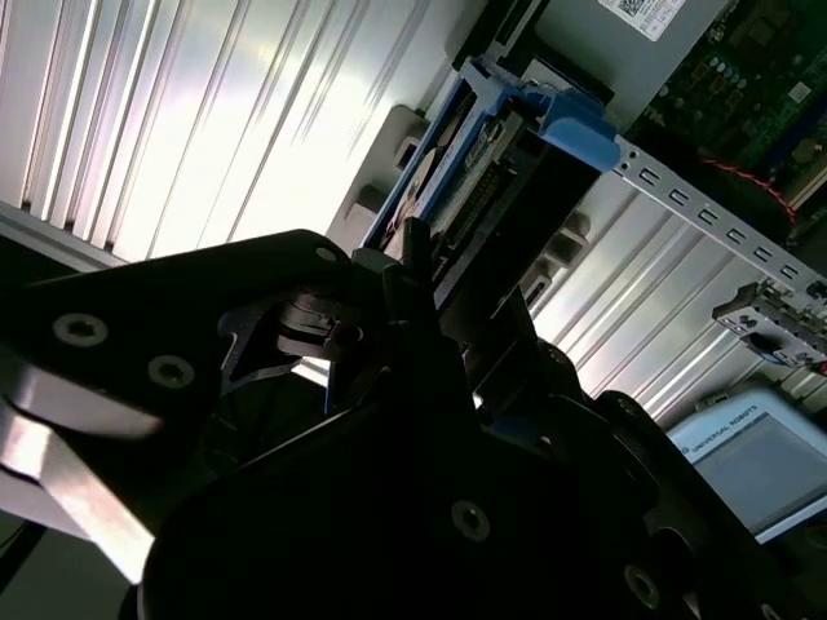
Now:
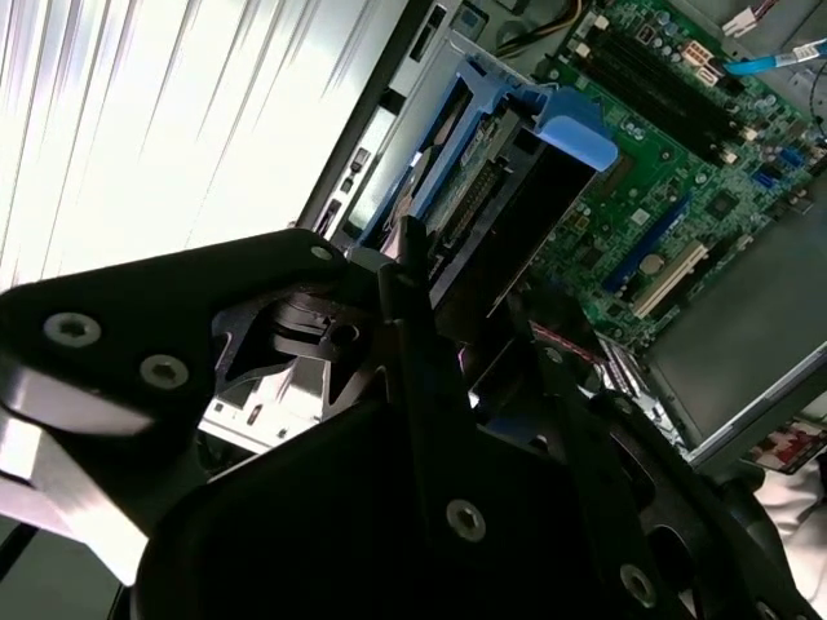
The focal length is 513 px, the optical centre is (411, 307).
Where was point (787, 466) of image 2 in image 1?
out of view
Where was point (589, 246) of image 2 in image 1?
[737, 129]
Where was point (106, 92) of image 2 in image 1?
out of view
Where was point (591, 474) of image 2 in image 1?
on the gripper
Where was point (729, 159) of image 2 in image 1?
out of view
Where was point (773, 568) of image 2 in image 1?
on the gripper
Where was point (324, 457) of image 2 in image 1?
on the gripper
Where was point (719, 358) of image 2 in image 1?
out of view
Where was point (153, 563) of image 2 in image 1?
on the gripper
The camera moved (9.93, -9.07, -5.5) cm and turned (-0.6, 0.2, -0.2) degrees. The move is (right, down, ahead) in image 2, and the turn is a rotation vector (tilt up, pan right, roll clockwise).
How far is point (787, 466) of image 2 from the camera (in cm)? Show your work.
Same point in image 1: out of view, so can't triangulate
Estimated depth ≈ 60.8 cm
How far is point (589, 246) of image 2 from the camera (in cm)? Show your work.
Same point in image 1: (737, 129)
Lens distortion: small
Without the rotation = (737, 129) rotated by (0.6, -0.2, 0.2) degrees = (736, 125)
Disparity in x = 736 - 589 = 147 px
Pixels from centre = 736 - 411 = 325 px
Depth = (focal length · move right - pixels from centre · move ahead) / disparity = (513 · 9.93 - 325 · (-5.5)) / 147 = (5094.09 - (-1787.5)) / 147 = 6881.59 / 147 = 46.8 cm
